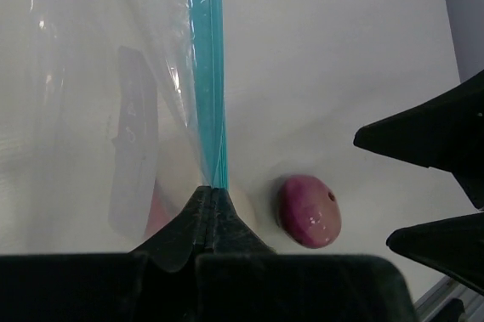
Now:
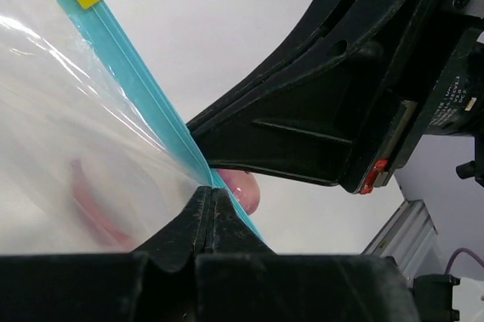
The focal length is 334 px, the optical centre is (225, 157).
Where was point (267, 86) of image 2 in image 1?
moved
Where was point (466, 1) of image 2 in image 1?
moved
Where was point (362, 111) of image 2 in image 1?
moved
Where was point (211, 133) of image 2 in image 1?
moved
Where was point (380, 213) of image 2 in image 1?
hidden
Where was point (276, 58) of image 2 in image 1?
moved
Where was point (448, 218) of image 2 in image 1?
out of view
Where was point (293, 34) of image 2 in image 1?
moved
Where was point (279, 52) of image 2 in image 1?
moved
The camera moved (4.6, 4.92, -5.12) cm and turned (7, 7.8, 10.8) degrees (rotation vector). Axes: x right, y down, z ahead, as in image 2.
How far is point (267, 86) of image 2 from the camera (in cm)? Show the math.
Same point in image 1: it moved, so can't triangulate
Depth by eye ≈ 14.5 cm
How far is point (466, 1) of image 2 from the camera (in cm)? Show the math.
Same point in image 1: it moved, so can't triangulate
Depth by eye ≈ 12.3 cm
